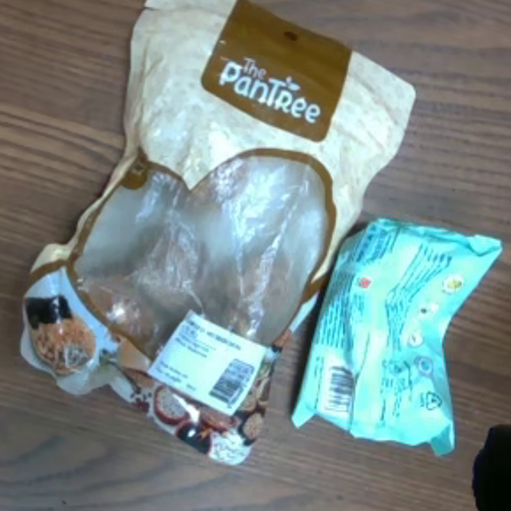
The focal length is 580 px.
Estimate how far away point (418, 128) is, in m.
0.323
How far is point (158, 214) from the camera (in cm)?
27.5
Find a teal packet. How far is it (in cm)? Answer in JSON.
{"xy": [407, 273], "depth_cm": 28.6}
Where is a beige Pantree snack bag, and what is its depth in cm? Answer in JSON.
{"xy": [168, 299], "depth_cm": 27.6}
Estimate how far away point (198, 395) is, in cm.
28.2
